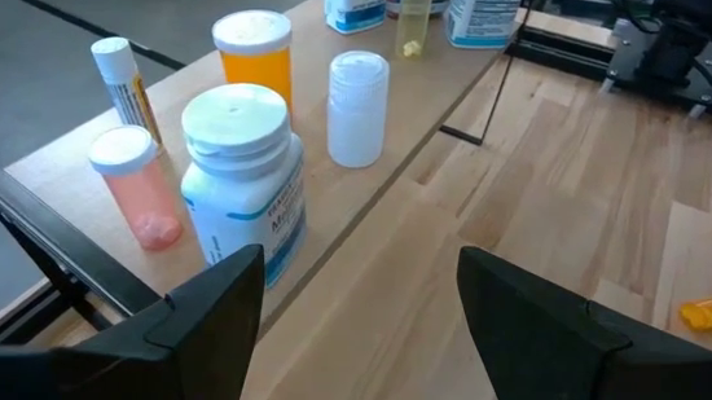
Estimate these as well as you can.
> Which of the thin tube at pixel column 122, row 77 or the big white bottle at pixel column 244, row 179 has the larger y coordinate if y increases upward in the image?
the thin tube
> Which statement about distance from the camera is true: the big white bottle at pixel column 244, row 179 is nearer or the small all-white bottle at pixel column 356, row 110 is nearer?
the big white bottle is nearer
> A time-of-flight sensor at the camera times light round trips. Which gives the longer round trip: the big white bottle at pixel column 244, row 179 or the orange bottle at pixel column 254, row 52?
the orange bottle
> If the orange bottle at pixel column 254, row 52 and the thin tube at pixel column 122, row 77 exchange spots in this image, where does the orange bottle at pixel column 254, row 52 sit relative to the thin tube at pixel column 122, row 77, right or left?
left
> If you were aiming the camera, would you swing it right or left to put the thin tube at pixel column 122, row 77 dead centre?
left
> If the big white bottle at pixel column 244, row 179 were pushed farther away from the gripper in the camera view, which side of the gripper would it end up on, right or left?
left
